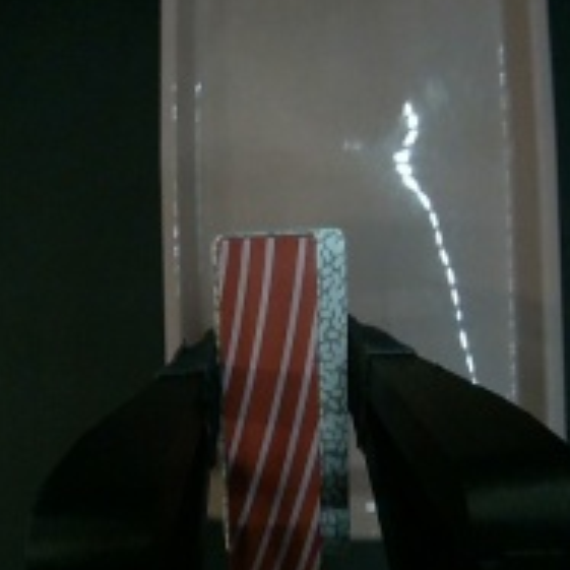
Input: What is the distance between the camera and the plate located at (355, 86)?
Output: 20.3cm
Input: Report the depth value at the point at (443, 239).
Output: 19.7cm
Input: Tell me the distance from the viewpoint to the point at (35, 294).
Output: 21.0cm
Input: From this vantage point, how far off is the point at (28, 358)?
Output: 20.7cm
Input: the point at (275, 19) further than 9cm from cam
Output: yes
